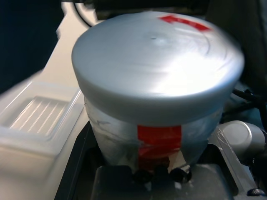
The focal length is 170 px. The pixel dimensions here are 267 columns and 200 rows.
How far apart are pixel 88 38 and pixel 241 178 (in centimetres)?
8.6

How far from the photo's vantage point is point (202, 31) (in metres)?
0.069

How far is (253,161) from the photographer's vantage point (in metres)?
0.348

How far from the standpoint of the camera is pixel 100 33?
7.1cm

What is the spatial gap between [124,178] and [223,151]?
0.048m

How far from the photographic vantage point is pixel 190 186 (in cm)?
5.7

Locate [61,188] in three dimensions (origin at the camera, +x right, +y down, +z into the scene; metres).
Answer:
(-0.029, 0.035, 0.066)

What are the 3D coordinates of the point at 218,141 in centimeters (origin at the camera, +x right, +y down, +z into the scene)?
(4.1, 2.0, 8.0)

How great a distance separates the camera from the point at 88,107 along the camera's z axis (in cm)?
6.6

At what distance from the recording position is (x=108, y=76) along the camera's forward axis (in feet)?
0.178

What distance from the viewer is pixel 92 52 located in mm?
62

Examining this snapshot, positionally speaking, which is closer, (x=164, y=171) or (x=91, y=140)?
(x=164, y=171)

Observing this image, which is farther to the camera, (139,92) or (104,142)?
(104,142)

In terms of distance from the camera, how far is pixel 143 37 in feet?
0.223

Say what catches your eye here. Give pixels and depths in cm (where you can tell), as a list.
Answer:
- clear whitish box (39,119)
- silver-grey bottle (154,79): 5.4 cm

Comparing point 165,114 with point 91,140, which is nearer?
point 165,114

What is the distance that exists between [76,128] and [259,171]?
0.364 m
